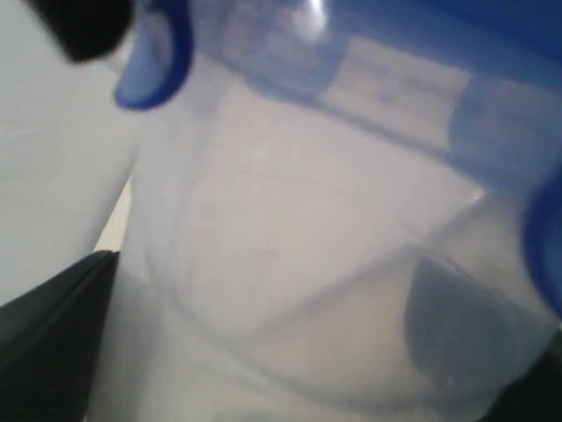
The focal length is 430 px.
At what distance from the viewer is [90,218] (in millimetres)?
543

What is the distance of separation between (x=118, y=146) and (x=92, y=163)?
60 millimetres

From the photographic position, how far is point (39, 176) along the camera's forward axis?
51.9 centimetres

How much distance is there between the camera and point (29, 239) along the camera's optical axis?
0.471 metres

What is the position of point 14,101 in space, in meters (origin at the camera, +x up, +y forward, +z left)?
(0.111, 0.543, 0.329)

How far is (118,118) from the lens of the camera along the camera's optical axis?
2.195 ft

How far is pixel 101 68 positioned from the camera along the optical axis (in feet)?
2.274

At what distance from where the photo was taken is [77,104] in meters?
0.620

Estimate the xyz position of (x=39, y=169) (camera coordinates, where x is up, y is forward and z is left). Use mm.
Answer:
(26, 524, 288)

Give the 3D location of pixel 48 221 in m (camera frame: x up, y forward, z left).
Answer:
(-0.034, 0.499, 0.264)

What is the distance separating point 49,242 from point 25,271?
4.5cm

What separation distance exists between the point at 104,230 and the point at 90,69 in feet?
0.941

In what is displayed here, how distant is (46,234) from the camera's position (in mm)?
490

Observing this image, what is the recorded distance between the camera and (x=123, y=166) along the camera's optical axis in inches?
24.76

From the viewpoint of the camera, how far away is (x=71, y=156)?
56.9cm
